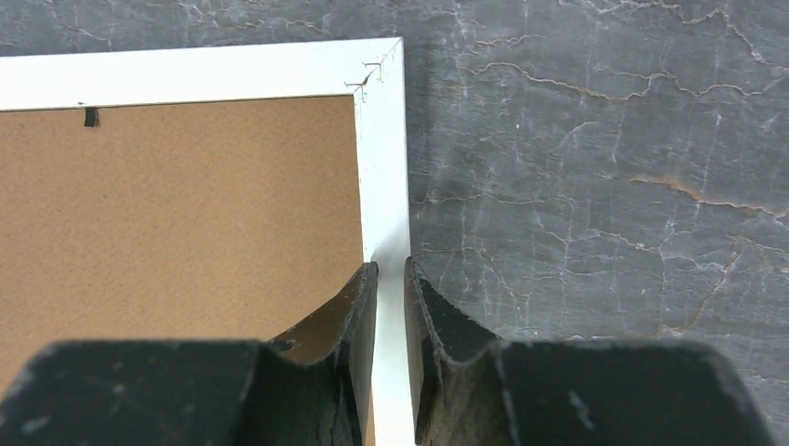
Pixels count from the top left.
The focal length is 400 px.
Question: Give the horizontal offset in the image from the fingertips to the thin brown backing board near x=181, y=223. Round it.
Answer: Left by 8 centimetres.

